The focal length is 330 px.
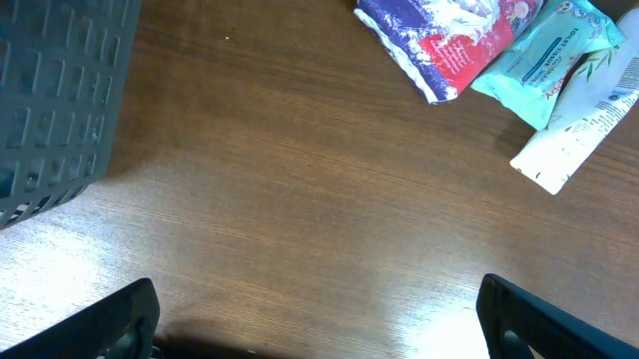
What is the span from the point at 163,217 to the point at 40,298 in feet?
0.556

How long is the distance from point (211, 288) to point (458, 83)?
0.337 metres

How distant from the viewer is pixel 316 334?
1.238 ft

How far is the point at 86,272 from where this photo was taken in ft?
1.184

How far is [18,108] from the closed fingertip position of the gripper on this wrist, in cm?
23.3

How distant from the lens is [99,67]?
0.280 m

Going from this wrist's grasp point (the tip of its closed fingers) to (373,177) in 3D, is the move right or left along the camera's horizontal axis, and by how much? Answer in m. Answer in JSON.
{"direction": "right", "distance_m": 0.060}

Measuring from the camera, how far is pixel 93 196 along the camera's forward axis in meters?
0.352

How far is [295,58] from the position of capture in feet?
1.124

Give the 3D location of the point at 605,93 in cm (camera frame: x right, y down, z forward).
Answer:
(28.1, -8.6, 31.5)

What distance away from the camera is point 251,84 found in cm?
34.4

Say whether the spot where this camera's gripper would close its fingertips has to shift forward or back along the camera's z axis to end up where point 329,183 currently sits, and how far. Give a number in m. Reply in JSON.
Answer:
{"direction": "forward", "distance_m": 0.264}

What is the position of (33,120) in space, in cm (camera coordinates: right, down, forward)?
(-19.6, -4.1, 21.9)

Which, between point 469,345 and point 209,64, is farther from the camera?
point 469,345

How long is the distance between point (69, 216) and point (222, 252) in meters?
0.172

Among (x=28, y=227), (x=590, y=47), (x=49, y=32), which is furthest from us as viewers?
(x=28, y=227)

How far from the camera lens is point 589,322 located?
38.5cm

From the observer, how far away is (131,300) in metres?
0.082

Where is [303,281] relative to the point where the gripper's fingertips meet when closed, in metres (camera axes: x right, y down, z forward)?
(-0.019, 0.082, 0.275)

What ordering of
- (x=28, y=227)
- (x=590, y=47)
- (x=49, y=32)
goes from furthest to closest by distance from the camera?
(x=28, y=227) > (x=590, y=47) > (x=49, y=32)

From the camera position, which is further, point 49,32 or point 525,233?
point 525,233

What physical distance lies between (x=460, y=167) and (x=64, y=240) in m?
0.449

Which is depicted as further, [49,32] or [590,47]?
[590,47]

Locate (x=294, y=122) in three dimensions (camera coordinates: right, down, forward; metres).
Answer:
(-0.028, -0.063, 0.350)

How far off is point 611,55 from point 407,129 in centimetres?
20.5

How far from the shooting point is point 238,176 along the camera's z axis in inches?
13.96

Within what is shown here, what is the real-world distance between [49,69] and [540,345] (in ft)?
0.988
